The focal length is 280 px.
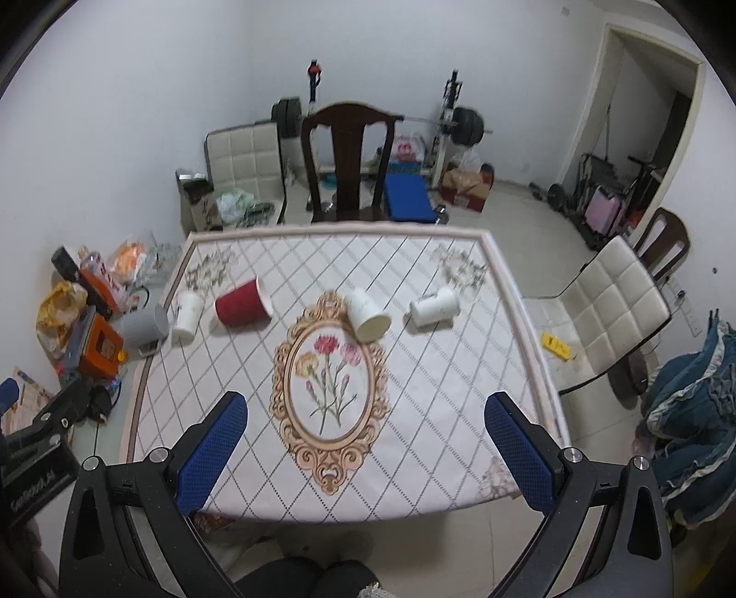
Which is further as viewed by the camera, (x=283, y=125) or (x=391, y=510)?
(x=283, y=125)

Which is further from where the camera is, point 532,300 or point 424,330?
point 532,300

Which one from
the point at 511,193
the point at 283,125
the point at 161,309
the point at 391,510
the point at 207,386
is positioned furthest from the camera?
the point at 511,193

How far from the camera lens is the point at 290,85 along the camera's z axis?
1.560 metres

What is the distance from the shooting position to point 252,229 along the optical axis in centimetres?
74.5

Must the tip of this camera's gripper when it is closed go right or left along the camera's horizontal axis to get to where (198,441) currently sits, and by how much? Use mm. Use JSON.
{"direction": "left", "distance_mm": 59}

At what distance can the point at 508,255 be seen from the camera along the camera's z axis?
182.7cm

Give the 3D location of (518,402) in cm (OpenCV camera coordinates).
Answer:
(30.5, 18.2, 49.1)

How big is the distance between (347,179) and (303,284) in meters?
0.822

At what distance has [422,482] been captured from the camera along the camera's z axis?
1.328 ft

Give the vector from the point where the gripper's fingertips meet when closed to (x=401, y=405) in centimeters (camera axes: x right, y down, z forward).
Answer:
(6.3, 13.1, 35.6)

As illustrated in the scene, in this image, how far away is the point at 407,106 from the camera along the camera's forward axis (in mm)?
1797

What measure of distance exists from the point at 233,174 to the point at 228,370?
1.191m

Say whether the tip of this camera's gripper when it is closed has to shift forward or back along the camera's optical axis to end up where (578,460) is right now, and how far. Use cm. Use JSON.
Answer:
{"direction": "back", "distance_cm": 6.6}

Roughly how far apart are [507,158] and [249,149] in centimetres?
230.2

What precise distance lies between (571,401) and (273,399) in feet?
4.674

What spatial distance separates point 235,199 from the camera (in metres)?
1.196

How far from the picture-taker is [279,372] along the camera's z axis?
509 mm

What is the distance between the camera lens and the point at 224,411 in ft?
0.319

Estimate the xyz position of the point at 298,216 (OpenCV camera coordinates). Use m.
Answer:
(-0.483, -0.688, 1.919)

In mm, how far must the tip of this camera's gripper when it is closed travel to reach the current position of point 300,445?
375

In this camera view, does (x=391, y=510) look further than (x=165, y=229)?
No

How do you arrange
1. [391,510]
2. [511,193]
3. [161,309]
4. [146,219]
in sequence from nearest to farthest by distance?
[391,510] → [161,309] → [146,219] → [511,193]

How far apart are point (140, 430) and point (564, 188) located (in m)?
3.641

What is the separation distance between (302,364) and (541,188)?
3.112m

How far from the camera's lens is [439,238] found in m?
0.758

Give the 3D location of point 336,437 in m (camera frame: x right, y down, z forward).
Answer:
(-0.049, 0.211, 0.446)
